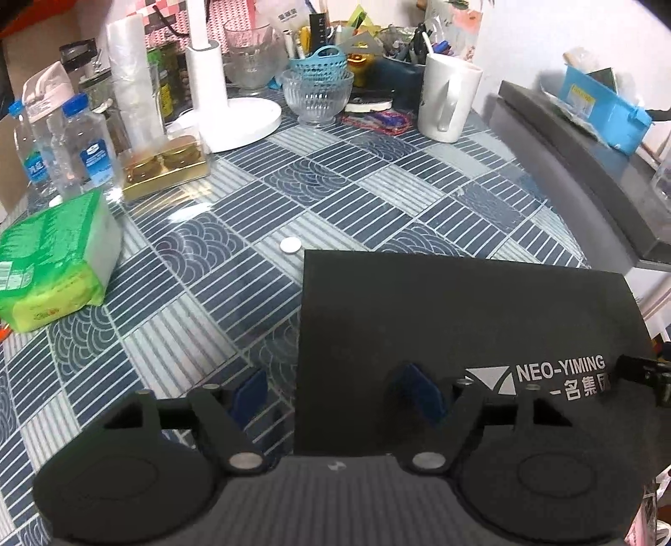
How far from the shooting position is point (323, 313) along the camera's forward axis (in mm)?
181

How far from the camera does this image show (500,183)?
0.353m

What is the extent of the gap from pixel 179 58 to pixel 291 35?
0.681 feet

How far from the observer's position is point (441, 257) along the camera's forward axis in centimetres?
21.2

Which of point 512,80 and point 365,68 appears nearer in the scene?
point 365,68

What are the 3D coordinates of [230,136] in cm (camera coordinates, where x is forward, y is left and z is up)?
(35.0, 13.7, 20.3)

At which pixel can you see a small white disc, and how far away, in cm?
(291, 245), 25.8 cm

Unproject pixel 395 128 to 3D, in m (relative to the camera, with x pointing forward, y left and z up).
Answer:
(0.398, -0.083, 0.237)

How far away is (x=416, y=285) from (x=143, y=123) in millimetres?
379

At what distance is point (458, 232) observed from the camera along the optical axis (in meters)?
0.288

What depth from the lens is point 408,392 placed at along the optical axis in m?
0.155

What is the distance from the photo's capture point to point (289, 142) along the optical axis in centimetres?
36.9

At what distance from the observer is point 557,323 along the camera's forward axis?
0.186 m

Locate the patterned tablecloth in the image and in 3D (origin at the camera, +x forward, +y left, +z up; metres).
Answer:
(218, 261), at (0.250, 0.100, 0.028)

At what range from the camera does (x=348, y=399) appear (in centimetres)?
15.3

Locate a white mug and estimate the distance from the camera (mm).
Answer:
(451, 100), 330 mm

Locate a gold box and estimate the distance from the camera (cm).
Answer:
(167, 167), 29.6 cm

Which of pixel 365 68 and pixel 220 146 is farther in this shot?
pixel 365 68

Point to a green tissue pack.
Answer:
(55,269)

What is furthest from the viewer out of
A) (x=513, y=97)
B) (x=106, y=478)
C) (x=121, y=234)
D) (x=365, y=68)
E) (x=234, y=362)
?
(x=513, y=97)

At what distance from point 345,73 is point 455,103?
0.184 m

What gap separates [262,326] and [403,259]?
0.109m
